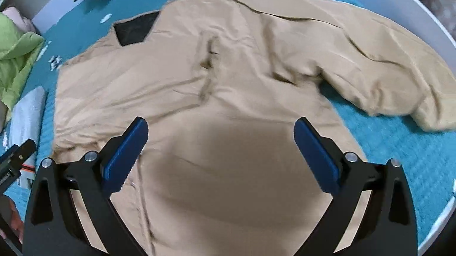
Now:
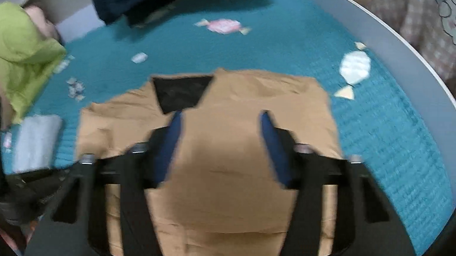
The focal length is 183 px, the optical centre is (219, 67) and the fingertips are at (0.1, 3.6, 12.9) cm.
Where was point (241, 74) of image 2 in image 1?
out of view
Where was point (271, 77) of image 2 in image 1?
out of view
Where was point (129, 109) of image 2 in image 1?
[95, 50]
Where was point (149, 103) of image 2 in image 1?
[111, 42]
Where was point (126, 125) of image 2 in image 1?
[93, 64]
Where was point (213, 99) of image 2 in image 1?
[160, 23]
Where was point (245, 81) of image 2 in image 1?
[188, 3]
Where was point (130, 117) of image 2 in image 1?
[97, 55]
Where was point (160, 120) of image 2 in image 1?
[119, 50]
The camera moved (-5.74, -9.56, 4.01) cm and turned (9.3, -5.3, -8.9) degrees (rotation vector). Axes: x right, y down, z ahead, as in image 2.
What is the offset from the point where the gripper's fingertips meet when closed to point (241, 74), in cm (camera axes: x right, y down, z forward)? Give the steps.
Same point in image 1: out of view, so can't triangulate
Estimated depth ≈ 32.1 cm
Right of the camera = (x - centre x) · depth / focal length = (241 - 219) · 32.1 / 183 = 3.9 cm
Down from the camera = (y - centre y) · depth / focal length = (74 - 67) · 32.1 / 183 = 1.2 cm
Offset = (right, down, depth) - fingertips = (3.9, 1.2, 32.1) - (0.1, 3.6, 12.9) = (3.8, -2.4, 19.2) cm
Between the fingers? no
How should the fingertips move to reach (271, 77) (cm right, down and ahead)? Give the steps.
Same point in image 1: out of view, so can't triangulate
Estimated depth ≈ 30.2 cm
Right of the camera ≈ 8.9 cm
Down from the camera ≈ 1.6 cm
Offset = (right, down, depth) - fingertips = (8.9, 1.6, 30.2) - (0.1, 3.6, 12.9) = (8.8, -2.0, 17.3) cm
Between the fingers? no
